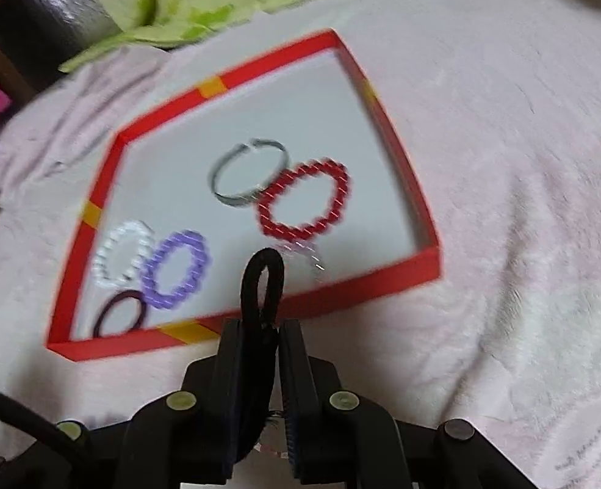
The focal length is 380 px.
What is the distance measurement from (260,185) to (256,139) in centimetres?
5.8

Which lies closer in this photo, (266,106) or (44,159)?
(266,106)

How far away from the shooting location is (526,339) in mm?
149

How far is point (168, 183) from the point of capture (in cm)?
31.6

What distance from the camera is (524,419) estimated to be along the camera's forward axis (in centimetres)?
13.1

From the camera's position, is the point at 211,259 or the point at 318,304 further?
the point at 211,259

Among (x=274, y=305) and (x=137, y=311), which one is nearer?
(x=274, y=305)

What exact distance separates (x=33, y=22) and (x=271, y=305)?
1.186 metres

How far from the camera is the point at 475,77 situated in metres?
0.262

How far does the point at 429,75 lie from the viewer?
0.281m

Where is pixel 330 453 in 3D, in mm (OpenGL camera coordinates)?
(7, -44, -71)

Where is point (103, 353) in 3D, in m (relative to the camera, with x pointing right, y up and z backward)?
(-0.132, -0.076, -0.223)

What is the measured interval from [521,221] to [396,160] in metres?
0.088

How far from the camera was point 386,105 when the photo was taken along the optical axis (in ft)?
0.911

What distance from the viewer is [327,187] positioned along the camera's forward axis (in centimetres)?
24.3

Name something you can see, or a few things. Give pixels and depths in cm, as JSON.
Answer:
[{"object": "red-rimmed tray", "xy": [373, 282], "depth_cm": 17.7}]

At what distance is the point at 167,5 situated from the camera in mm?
674
